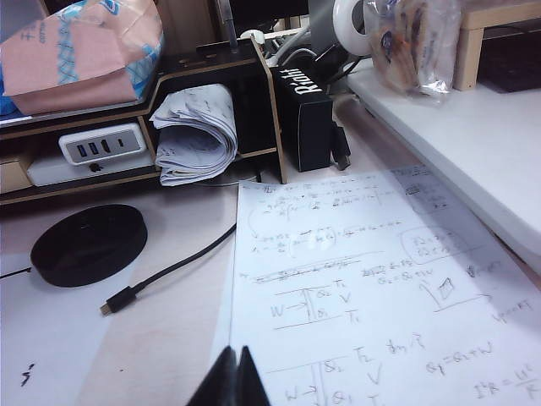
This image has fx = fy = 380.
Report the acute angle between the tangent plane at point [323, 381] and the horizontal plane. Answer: Approximately 1°.
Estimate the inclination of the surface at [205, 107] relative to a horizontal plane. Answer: Approximately 30°.
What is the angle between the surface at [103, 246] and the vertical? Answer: Approximately 82°.
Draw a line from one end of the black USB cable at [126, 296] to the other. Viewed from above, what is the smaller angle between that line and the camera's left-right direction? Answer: Approximately 20°.
